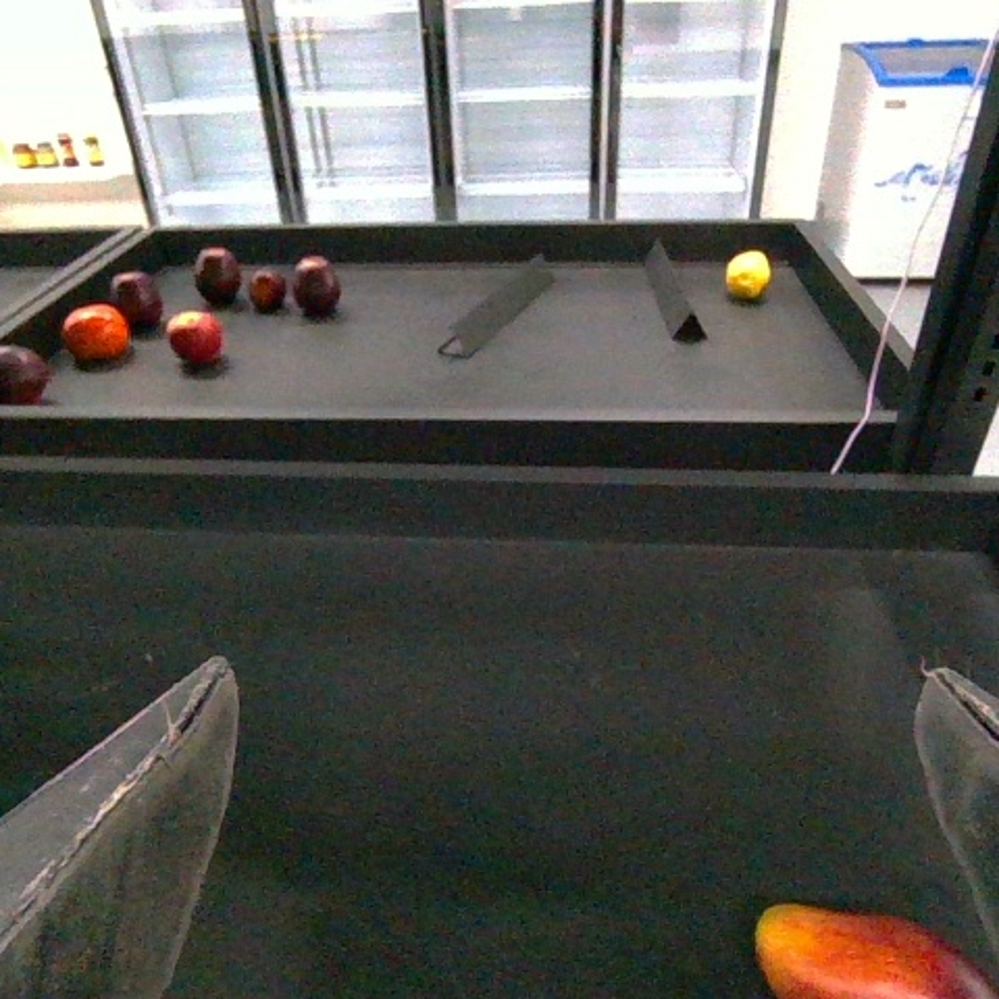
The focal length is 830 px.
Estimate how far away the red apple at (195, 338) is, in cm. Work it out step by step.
Actual span ≈ 7.4 cm
Edges: (191, 310), (200, 364)
Span in the image = sqrt((200 - 191)^2 + (364 - 310)^2) = 55 px
Depth = focal length * actual span / span in the image = 830 * 7.4 / 55 = 111.7 cm
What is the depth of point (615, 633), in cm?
71.3
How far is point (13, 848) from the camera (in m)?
0.070
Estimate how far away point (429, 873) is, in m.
0.525
